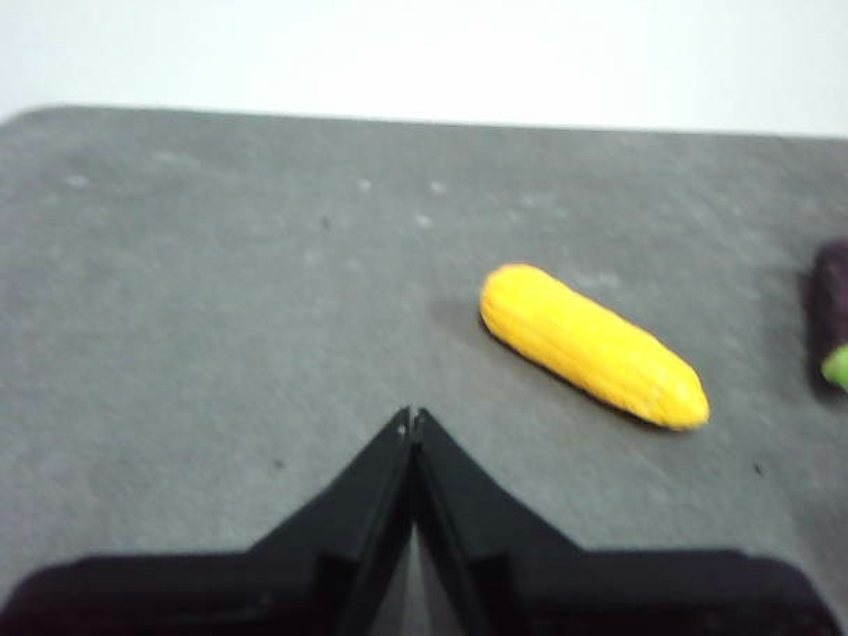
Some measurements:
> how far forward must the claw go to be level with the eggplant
It's 25.1 cm.
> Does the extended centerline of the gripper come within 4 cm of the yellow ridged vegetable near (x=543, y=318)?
No
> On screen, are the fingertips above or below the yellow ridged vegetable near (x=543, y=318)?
In the photo, the fingertips are below the yellow ridged vegetable near (x=543, y=318).
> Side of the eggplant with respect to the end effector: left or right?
The eggplant? right.
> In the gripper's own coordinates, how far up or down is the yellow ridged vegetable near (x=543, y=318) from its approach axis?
Shift 5.3 cm down.
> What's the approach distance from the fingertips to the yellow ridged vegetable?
19.5 cm.
